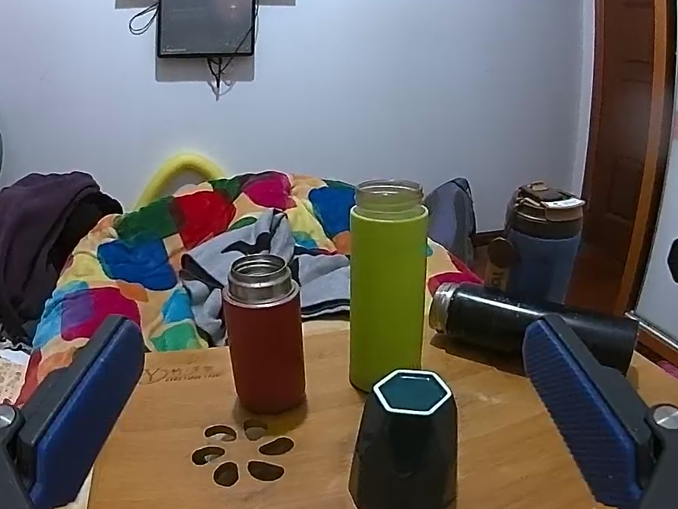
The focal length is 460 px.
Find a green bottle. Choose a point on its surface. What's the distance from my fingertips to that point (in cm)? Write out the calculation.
Where the fingertips would meet: pixel (335, 308), depth ≈ 13.1 cm
Green bottle: pixel (386, 212), depth ≈ 34.4 cm
Ahead = object depth - fingertip depth = 34.4 - 13.1 = 21.3 cm
Right of the fingertips ≈ 3.8 cm
Down from the fingertips ≈ -1.6 cm
Total distance = √(ahead² + right² + down²) = √(21.3² + 3.8² + (-1.6)²) = 21.7 cm
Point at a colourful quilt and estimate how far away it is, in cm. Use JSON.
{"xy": [125, 266], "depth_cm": 84.0}
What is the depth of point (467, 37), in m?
2.166
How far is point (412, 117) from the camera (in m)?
2.184
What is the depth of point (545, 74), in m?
2.353
